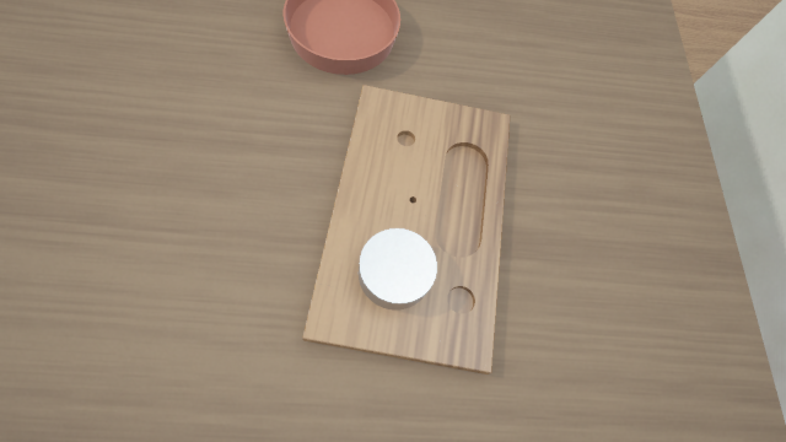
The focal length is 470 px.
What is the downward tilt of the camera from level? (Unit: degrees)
66 deg
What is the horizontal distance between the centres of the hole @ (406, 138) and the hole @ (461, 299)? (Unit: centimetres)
12 cm
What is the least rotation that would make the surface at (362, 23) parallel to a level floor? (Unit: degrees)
0 deg
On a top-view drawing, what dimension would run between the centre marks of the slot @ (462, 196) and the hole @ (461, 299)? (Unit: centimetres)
7 cm
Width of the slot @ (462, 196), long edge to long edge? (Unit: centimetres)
3 cm
